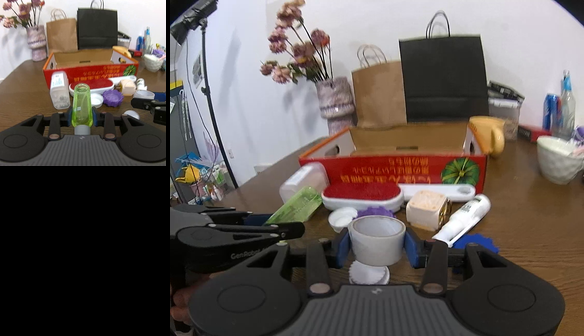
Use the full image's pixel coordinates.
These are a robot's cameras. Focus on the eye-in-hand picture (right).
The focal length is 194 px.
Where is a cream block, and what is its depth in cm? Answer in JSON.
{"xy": [425, 209], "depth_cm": 22.1}
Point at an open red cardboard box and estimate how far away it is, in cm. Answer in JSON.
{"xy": [392, 168], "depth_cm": 29.4}
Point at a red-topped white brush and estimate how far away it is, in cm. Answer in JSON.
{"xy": [361, 198], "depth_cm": 27.6}
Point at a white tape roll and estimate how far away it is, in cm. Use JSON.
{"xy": [377, 238], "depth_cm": 11.2}
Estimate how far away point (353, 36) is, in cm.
58.2
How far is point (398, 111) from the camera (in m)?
0.601
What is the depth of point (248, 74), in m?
0.844
